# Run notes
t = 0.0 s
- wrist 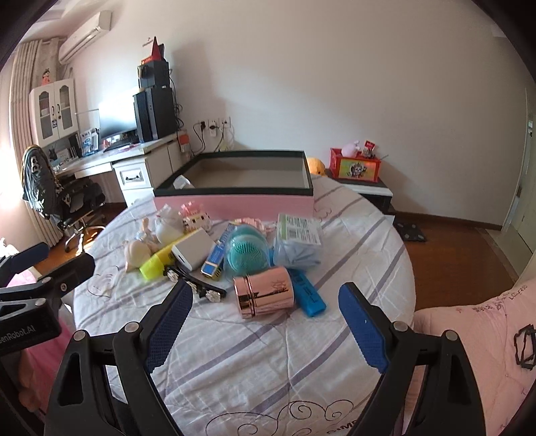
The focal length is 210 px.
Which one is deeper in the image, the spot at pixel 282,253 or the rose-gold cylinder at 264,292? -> spot at pixel 282,253
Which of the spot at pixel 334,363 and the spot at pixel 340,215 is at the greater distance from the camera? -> spot at pixel 340,215
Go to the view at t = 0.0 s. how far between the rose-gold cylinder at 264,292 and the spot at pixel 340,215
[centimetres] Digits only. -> 22.3
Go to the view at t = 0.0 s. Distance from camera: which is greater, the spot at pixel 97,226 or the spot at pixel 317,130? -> spot at pixel 97,226
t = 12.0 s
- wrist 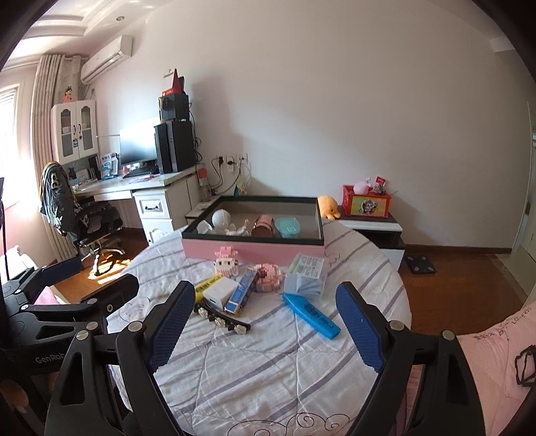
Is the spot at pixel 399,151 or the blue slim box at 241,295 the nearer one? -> blue slim box at 241,295
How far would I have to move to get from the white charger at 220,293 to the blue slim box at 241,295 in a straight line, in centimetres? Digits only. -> 3.5
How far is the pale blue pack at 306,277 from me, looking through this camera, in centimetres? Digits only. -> 28.5
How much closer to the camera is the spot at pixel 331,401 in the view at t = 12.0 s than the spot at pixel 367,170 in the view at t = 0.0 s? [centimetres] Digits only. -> 106.6
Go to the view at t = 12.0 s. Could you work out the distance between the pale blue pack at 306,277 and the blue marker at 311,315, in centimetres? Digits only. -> 5.6
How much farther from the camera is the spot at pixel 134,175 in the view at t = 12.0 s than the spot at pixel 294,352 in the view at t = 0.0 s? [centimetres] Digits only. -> 134.3
